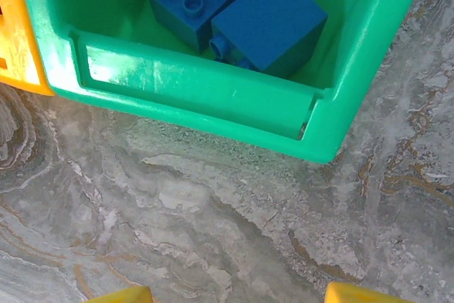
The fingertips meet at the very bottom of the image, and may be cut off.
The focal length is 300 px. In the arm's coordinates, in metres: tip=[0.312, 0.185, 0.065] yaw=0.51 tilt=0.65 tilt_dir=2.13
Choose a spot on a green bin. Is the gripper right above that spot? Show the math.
Green bin: pixel (181, 84)
Spot straight below the gripper: (242, 282)
Offset right in the picture ≈ -0.021 m
Offset up in the picture ≈ 0.077 m
Picture right, in the arm's axes = (cos(yaw), sin(yaw)) = (cos(0.51), sin(0.51)) = (0.873, 0.488)
Picture up, in the arm's axes = (-sin(yaw), cos(yaw)) = (-0.488, 0.873)
Move = offset right * picture right + offset up * picture up = -0.021 * (0.873, 0.488) + 0.077 * (-0.488, 0.873) = (-0.056, 0.057) m
Goal = tip + move = (0.312, 0.185) + (-0.056, 0.057) = (0.256, 0.242) m
Distance to move = sqrt((-0.056)^2 + 0.057^2) = 0.080 m
Lined up (within 0.02 m)? 0.080 >= 0.02, so no
